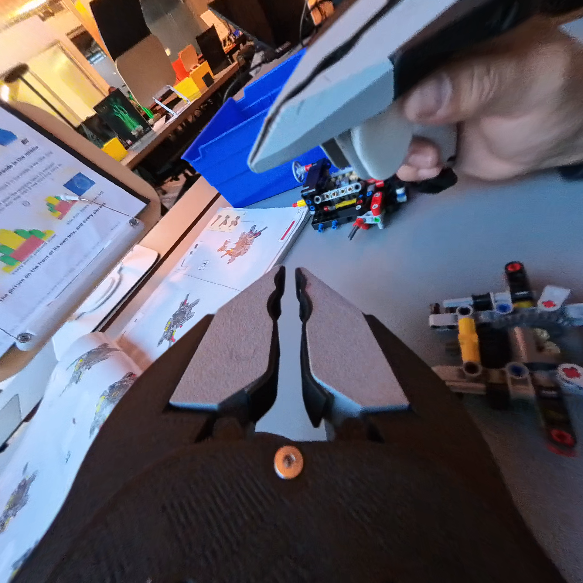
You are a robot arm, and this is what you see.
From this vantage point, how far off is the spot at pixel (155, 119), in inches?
69.5 in
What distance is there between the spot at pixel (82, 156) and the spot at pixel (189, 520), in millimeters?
494 mm
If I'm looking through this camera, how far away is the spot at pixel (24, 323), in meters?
0.294 m
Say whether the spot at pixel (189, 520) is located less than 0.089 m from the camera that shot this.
yes
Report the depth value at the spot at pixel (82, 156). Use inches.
14.2 in
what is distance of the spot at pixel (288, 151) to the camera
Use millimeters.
108 mm
